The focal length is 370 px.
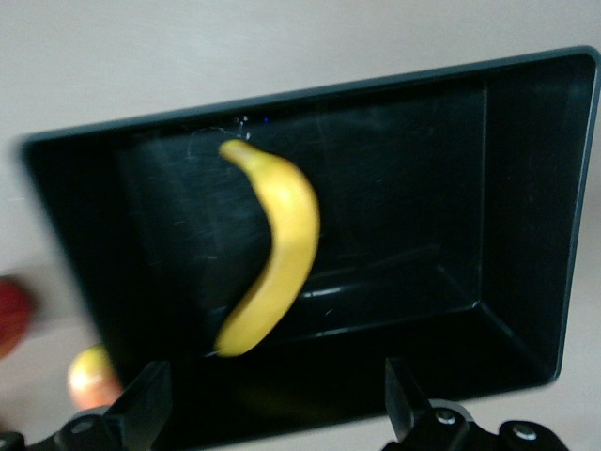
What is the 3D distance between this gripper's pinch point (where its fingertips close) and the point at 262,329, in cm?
15.0

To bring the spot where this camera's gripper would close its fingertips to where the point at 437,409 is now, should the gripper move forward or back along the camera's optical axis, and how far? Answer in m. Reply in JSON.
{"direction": "back", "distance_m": 0.055}

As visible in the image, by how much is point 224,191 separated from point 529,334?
10.95 inches

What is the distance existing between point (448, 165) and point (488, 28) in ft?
0.348

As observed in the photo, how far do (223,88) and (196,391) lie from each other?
25.8cm

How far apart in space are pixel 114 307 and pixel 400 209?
0.239 m

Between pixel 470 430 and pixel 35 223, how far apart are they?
340mm

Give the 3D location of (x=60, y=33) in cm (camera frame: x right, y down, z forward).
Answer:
(-17.0, -13.7, 25.2)

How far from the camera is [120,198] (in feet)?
0.937

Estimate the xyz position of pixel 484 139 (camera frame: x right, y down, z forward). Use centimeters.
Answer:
(15.2, -7.6, 30.4)

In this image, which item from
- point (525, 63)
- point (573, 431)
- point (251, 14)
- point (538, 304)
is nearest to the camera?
point (525, 63)

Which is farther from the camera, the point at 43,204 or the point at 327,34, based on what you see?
the point at 327,34

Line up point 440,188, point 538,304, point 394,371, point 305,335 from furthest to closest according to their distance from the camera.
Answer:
point 305,335
point 440,188
point 538,304
point 394,371

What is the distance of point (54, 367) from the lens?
351 mm

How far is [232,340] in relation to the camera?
1.034 feet

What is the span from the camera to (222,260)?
32.5 centimetres

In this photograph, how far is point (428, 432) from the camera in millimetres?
97

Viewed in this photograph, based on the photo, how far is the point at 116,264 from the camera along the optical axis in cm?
26.4

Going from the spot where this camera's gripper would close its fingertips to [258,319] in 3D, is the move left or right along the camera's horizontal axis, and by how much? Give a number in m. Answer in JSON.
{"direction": "left", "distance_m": 0.027}

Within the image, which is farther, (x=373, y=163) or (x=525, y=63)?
(x=373, y=163)

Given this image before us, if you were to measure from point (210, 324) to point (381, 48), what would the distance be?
28.2 cm

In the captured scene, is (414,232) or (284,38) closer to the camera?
(284,38)

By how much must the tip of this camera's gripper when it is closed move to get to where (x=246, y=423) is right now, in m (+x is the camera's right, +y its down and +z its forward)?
(-0.035, 0.091, 0.121)

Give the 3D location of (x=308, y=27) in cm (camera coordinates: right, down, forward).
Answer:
(0.4, -14.7, 26.4)

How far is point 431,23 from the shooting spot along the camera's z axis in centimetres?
27.0

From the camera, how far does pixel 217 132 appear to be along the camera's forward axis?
28.5 centimetres

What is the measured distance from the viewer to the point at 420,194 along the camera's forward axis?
31.7 centimetres
